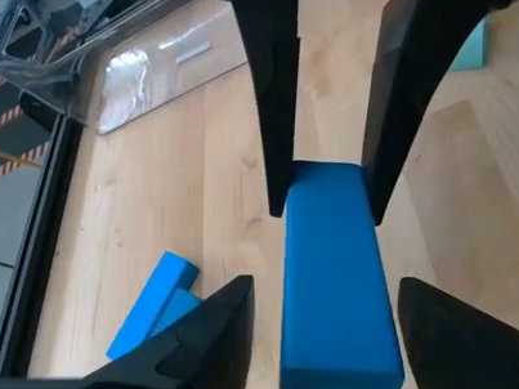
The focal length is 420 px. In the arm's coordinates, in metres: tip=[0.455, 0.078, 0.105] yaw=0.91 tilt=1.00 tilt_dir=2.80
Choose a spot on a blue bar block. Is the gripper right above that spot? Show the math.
Blue bar block: at (335, 285)
Where the gripper would land: (331, 297)
Offset right in the image ≈ 0.007 m
Offset up in the image ≈ -0.004 m
Image right, in the arm's axes = (cos(yaw), sin(yaw)) = (cos(0.91), sin(0.91)) = (0.614, 0.790)
Image up, in the arm's axes = (-sin(yaw), cos(yaw)) = (-0.790, 0.614)
Move = offset right · image right + offset up · image up = 0.007 · (0.614, 0.790) + (-0.004) · (-0.790, 0.614) = (0.007, 0.003) m
Goal = tip + move = (0.455, 0.078) + (0.007, 0.003) = (0.462, 0.081) m
Distance to move = √(0.007² + 0.003²) = 0.008 m
Lined up (within 0.02 m)? 0.008 < 0.02, so yes
